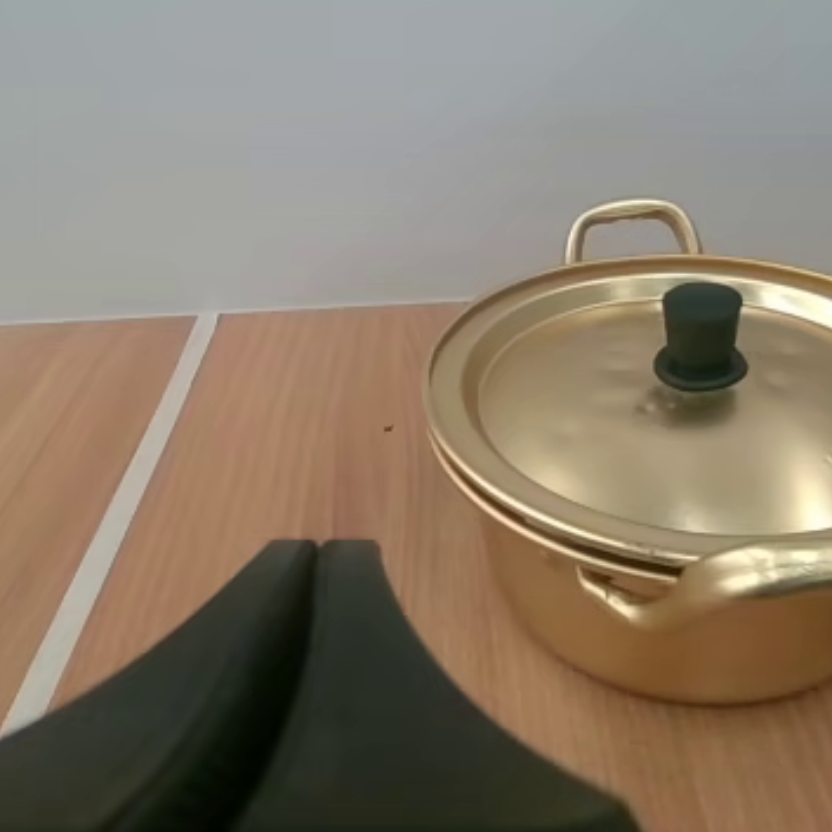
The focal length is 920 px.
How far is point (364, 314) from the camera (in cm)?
49.2
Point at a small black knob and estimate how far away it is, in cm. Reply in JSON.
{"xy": [698, 357], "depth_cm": 26.7}
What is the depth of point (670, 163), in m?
0.45
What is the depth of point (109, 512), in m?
0.36
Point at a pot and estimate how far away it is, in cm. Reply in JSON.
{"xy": [720, 458], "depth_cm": 24.5}
